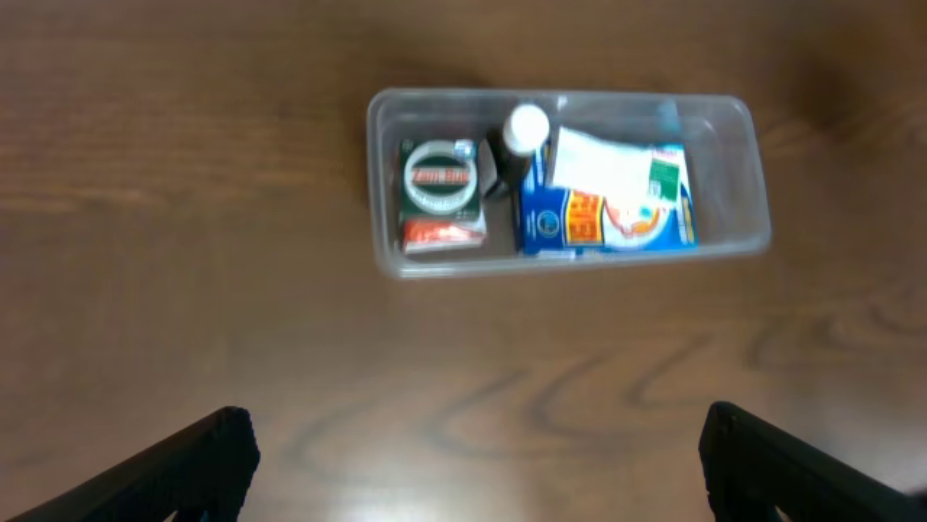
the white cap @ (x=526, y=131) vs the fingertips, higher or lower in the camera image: Higher.
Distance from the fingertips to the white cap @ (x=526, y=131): 0.275 m.
